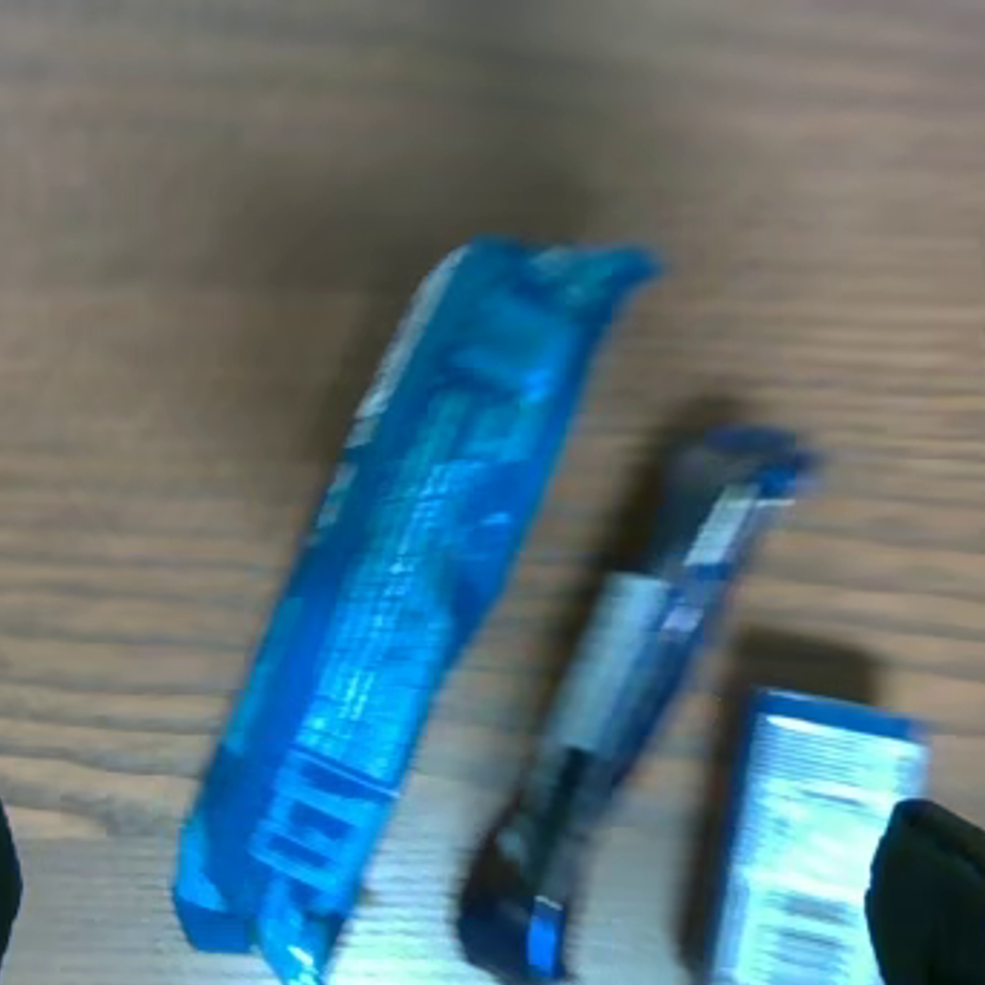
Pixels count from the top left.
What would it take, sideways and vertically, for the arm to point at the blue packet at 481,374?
Right 11 mm, up 10 mm
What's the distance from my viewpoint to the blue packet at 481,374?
204 mm
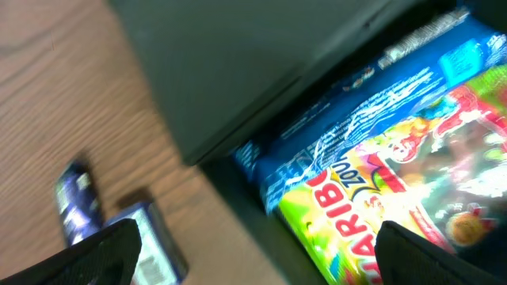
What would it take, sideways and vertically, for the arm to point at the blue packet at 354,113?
Right 61 mm, up 19 mm
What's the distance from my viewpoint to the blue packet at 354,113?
157 mm
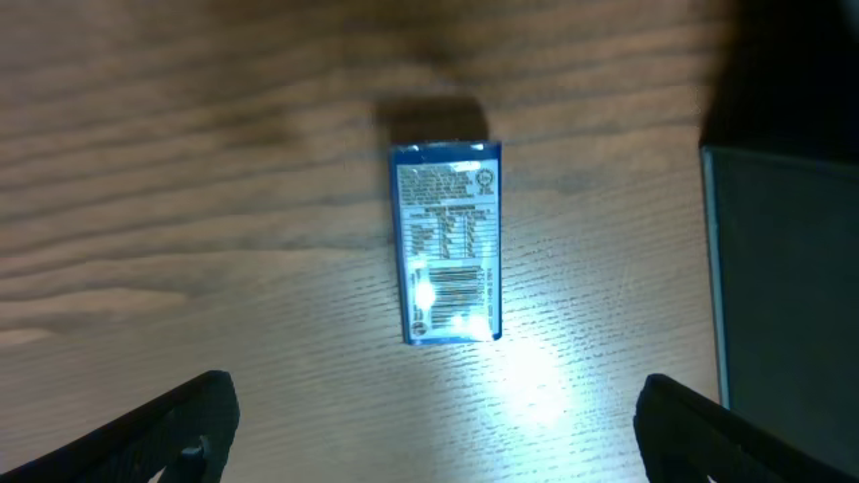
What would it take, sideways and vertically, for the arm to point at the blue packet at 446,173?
Right 5 mm, up 28 mm
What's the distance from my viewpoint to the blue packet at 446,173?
148 mm
